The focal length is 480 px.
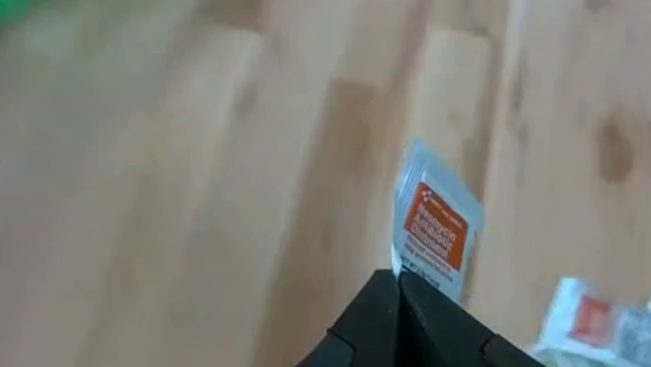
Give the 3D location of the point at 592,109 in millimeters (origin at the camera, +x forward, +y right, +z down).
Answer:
(247, 143, -39)

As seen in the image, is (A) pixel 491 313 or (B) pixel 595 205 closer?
(A) pixel 491 313

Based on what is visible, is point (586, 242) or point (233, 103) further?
point (233, 103)

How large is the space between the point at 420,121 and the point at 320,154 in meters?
0.054

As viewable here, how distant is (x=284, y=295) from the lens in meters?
0.209

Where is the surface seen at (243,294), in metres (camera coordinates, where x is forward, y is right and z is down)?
(0.209, -0.036, 0.049)

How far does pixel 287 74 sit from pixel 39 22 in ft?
0.447

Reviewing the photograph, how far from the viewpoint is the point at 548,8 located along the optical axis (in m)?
0.275

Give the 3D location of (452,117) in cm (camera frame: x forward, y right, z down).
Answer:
(24.5, 6.6, -3.4)

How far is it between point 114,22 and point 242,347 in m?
0.187

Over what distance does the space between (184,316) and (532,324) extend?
0.152 m

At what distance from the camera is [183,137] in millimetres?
241

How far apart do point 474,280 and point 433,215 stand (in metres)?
0.107

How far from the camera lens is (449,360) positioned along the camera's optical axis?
6.5 centimetres

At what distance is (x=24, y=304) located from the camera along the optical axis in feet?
0.683

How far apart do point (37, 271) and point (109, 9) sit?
0.477 ft

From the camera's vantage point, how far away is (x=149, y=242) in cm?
21.9

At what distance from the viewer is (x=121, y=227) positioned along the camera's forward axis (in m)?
0.222

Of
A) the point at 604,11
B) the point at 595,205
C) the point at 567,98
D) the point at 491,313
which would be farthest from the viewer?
the point at 604,11

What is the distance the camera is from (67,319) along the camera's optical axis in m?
0.206

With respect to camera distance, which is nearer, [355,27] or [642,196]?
[642,196]

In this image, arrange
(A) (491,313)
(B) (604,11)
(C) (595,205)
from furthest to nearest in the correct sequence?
(B) (604,11) → (C) (595,205) → (A) (491,313)

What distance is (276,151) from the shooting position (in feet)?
0.780
